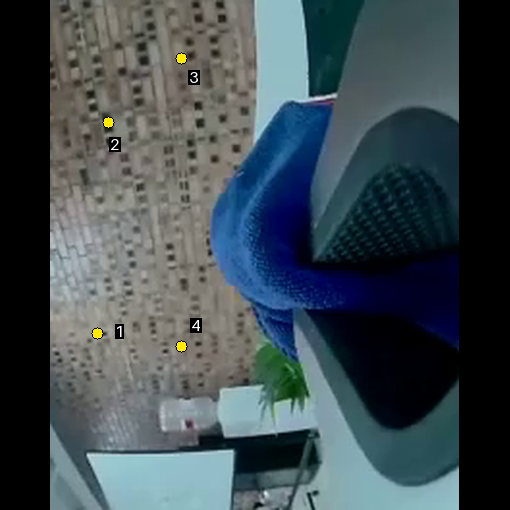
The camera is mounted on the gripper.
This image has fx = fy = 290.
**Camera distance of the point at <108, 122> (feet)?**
It's 5.0 feet away.

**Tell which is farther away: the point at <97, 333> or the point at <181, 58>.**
My answer is the point at <97, 333>.

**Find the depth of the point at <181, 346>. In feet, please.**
7.3 feet or so.

